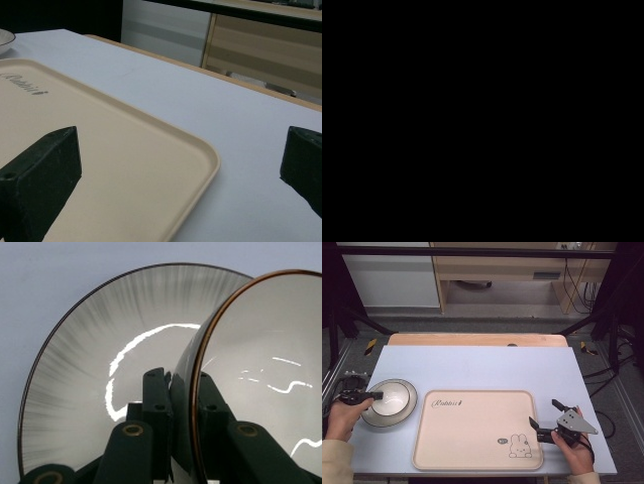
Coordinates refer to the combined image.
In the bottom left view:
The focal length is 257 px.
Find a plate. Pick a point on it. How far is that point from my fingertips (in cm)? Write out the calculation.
Where the fingertips would meet: at (170, 392), depth ≈ 11.4 cm
Plate: at (93, 352), depth ≈ 14.2 cm
Ahead = object depth - fingertip depth = 14.2 - 11.4 = 2.8 cm
Right of the fingertips ≈ -4.0 cm
Down from the fingertips ≈ -2.0 cm
Total distance = √(ahead² + right² + down²) = √(2.8² + (-4.0)² + (-2.0)²) = 5.3 cm
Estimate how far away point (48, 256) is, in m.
0.172
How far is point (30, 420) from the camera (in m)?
0.123
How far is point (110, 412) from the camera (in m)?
0.144
